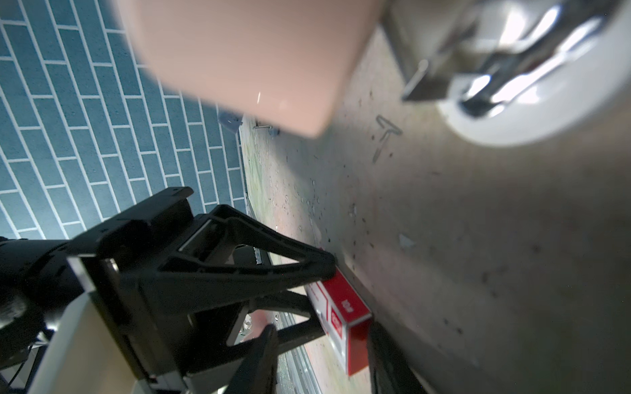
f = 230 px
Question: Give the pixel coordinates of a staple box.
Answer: (340, 308)

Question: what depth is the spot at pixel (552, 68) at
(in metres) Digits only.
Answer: 0.035

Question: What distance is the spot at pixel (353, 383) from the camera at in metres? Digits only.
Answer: 0.126

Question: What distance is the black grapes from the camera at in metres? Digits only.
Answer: no black grapes in view

